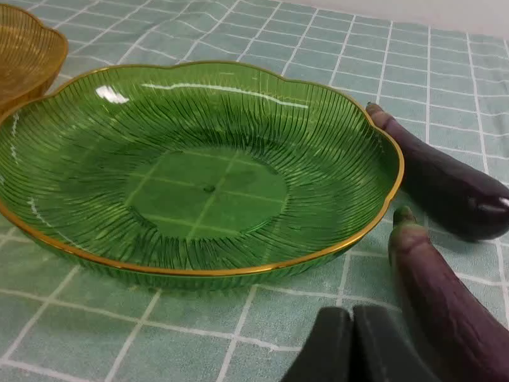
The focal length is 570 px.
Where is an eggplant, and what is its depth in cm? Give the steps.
Position in the image: (465, 199)
Edges: (417, 201), (447, 154)
Apparent size = √((447 − 417)² + (201 − 154)²) = 56 px
Actual size ≈ 3.8 cm
Distance = focal length × actual size / apparent size = 570 × 3.8 / 56 = 38.7 cm
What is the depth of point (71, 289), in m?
0.300
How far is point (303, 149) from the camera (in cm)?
43.6
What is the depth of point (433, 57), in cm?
64.5
